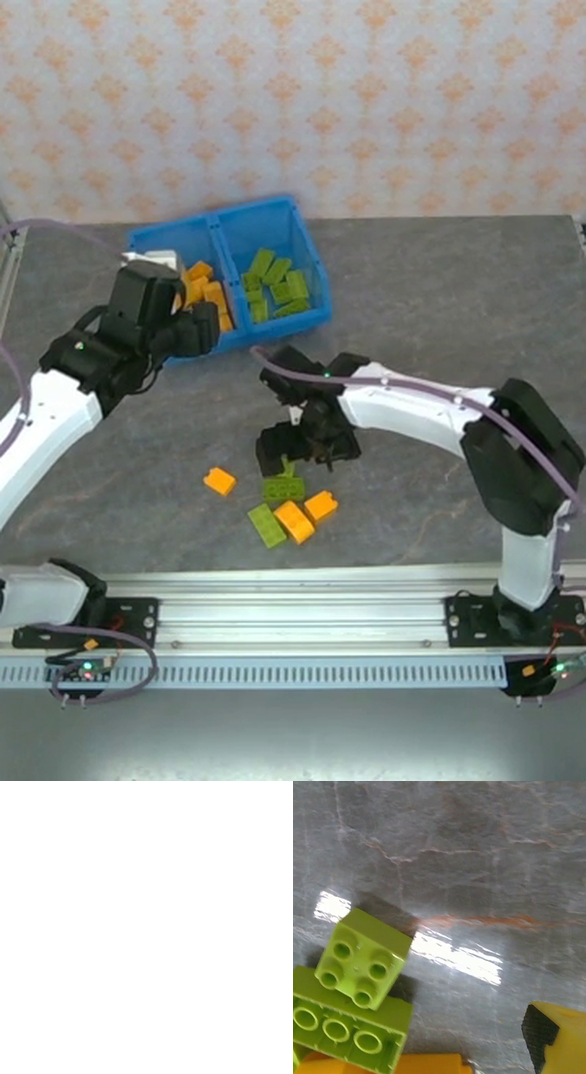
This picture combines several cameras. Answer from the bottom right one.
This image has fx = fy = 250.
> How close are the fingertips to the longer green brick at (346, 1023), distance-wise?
3.7 cm
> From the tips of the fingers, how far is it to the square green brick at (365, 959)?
2.6 cm
